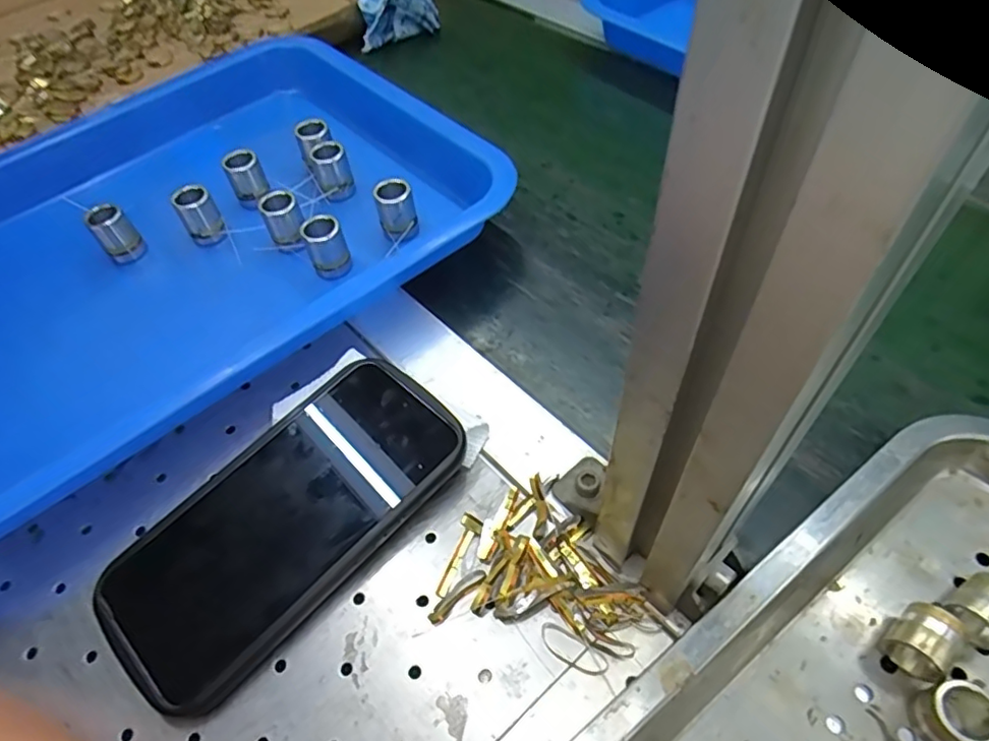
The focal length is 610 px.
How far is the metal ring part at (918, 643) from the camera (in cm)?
22.2
